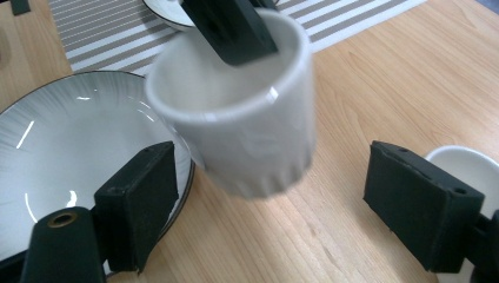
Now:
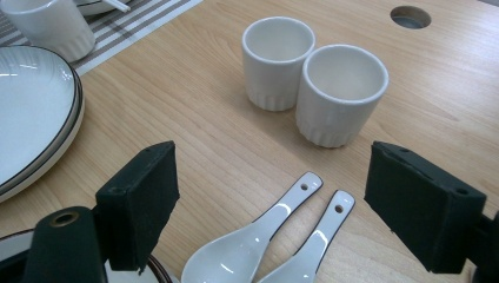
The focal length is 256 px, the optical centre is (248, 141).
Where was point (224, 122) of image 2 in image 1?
[343, 234]
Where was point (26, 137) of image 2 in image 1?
hidden
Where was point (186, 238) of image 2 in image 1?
out of view
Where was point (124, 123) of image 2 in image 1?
[227, 196]
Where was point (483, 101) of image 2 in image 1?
out of view
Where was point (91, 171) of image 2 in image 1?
[185, 252]
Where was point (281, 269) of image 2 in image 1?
out of view
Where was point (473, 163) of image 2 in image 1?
out of view
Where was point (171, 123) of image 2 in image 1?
[281, 215]
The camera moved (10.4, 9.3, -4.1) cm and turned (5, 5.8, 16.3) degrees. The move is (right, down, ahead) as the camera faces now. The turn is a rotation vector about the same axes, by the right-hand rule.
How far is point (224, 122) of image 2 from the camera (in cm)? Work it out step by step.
Match in image 1: (343, 234)
Lens distortion: small
Corrected for the turn = (343, 234) rotated by (-5, -5.8, -16.3) degrees = (342, 229)
Shift in x = 342 − 224 = 118 px
Pixels from centre = 342 − 248 = 94 px
Depth = (focal length × move right − pixels from centre × move ahead) ÷ shift = (256 × 10.4 − 94 × (-4.1)) ÷ 118 = (2662.4 − (-385.4)) ÷ 118 = 3047.8 ÷ 118 = 25.8 cm
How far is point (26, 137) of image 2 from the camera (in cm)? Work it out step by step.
Match in image 1: hidden, so can't triangulate
Estimated depth ≈ 24.1 cm
